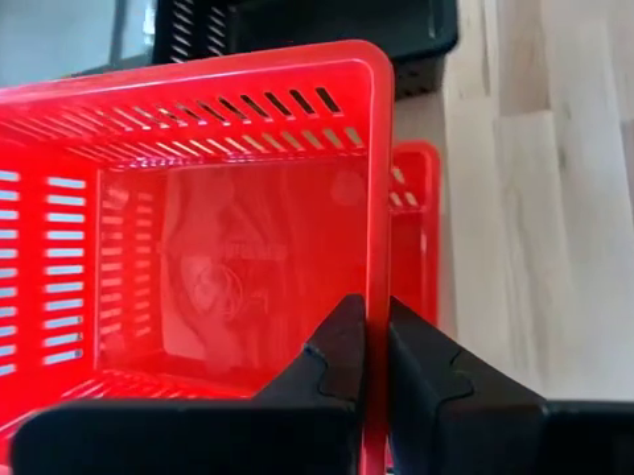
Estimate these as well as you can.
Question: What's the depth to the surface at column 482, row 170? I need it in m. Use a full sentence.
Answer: The surface at column 482, row 170 lies at roughly 0.34 m from the camera.

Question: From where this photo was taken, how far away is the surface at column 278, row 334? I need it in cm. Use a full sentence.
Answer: In this image, the depth of the surface at column 278, row 334 is roughly 17 cm.

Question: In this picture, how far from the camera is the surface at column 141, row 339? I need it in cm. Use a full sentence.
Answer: The surface at column 141, row 339 sits 20 cm from the camera.

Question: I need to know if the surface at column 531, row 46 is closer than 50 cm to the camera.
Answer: Yes

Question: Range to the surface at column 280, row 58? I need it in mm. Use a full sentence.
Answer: The depth of the surface at column 280, row 58 is 104 mm.

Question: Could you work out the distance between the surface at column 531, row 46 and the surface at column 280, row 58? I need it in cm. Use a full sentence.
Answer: The distance of the surface at column 531, row 46 from the surface at column 280, row 58 is about 33 cm.

